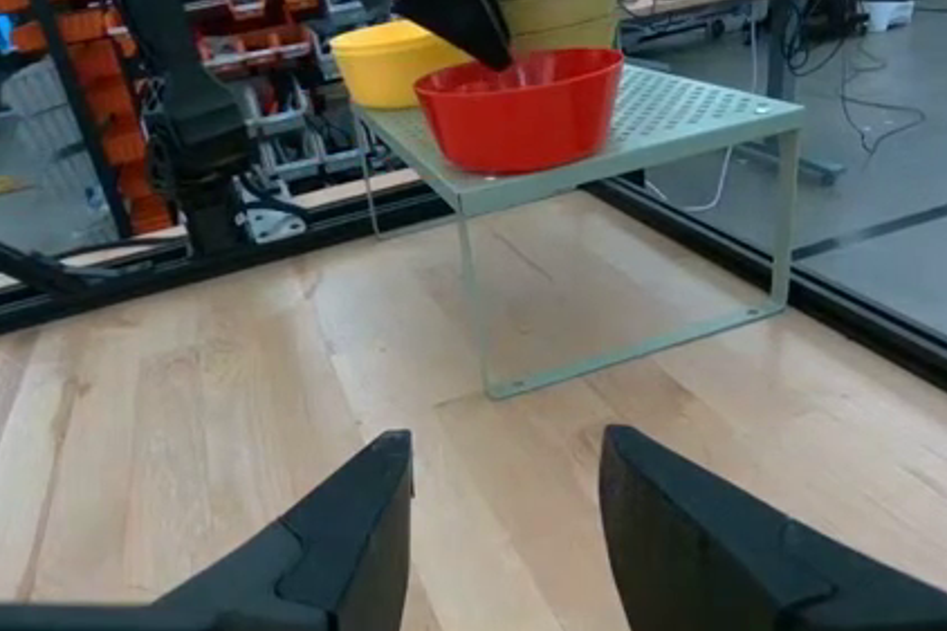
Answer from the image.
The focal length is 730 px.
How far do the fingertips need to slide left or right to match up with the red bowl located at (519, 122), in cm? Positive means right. 3.6
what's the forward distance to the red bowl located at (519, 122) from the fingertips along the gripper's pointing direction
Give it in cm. 29.4
